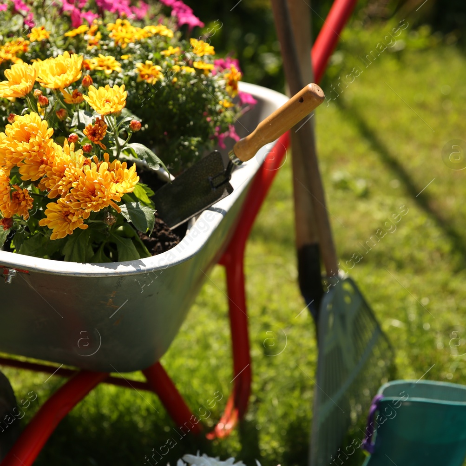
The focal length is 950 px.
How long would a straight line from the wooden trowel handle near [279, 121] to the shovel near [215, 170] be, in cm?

The distance is about 10.9cm.

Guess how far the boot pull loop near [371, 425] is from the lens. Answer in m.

About 1.344m from the camera.

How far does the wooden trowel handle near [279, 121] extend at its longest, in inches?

I make the wooden trowel handle near [279, 121] about 4.7in.

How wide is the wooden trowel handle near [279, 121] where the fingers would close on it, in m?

About 0.025m, judging by the image.

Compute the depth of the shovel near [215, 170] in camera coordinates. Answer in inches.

Estimated at 44.4in.

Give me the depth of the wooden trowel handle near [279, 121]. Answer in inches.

Its depth is about 41.7in.

